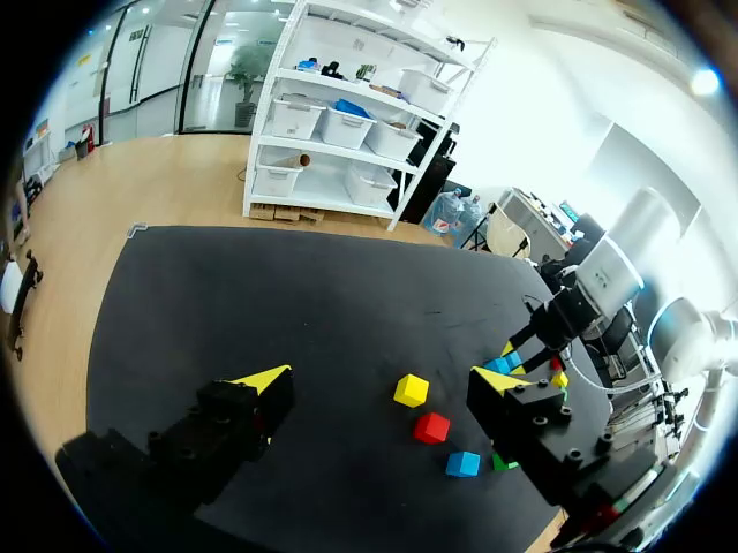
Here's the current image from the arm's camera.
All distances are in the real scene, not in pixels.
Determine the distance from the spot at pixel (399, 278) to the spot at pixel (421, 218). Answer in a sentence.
From the spot at pixel (399, 278) to the spot at pixel (421, 218) it is 5.7 ft.
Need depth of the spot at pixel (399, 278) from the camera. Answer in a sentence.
Along the camera's viewing axis, the spot at pixel (399, 278) is 1.5 ft out.
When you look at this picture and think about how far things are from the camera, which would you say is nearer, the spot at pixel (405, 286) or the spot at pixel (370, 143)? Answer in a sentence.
In the comparison between the spot at pixel (405, 286) and the spot at pixel (370, 143), the closer to the camera is the spot at pixel (405, 286).
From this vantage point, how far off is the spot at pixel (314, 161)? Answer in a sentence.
The distance from the camera to the spot at pixel (314, 161) is 5.5 ft.
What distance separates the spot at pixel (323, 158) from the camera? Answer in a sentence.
From the look of it, the spot at pixel (323, 158) is 5.5 ft from the camera.
